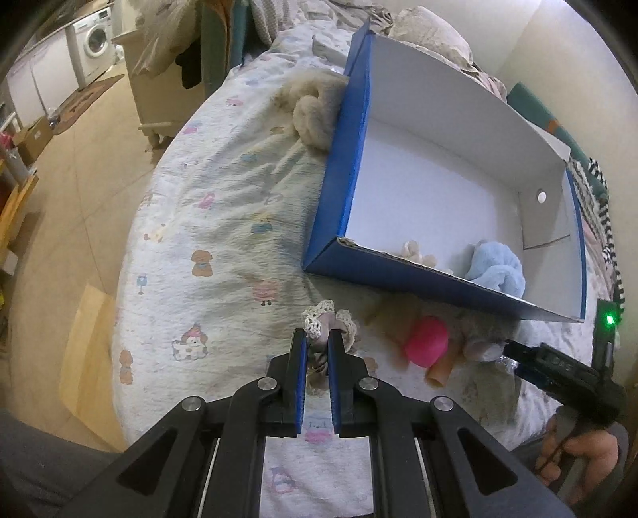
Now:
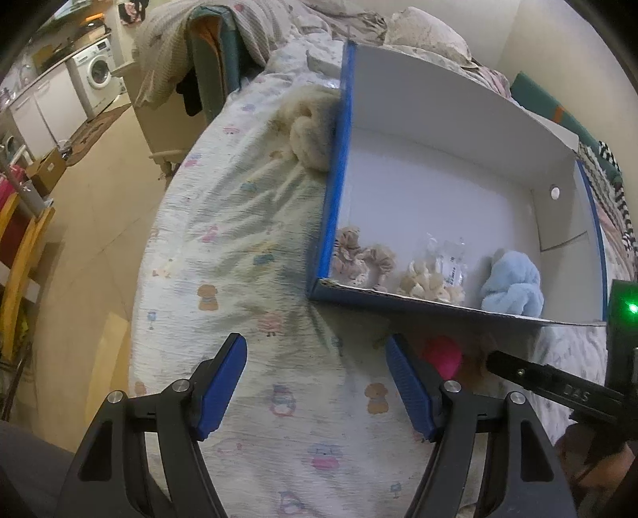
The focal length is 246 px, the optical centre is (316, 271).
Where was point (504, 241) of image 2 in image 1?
[488, 234]
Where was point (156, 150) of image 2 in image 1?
[146, 121]
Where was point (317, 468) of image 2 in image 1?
[310, 442]
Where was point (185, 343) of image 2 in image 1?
[176, 309]
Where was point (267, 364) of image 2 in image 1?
[261, 333]
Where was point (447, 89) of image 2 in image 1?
[453, 88]
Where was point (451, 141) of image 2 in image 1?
[448, 136]
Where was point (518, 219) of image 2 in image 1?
[504, 217]
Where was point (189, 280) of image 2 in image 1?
[183, 244]
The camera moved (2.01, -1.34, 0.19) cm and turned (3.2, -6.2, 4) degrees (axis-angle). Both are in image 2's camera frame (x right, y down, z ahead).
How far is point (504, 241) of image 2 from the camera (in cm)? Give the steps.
Match in image 1: (488, 234)
Lens distortion: too large to triangulate
Depth ≈ 24.7 cm
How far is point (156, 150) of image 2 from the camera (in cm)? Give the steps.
Match in image 1: (146, 121)
Lens distortion: too large to triangulate
Depth ≈ 74.9 cm
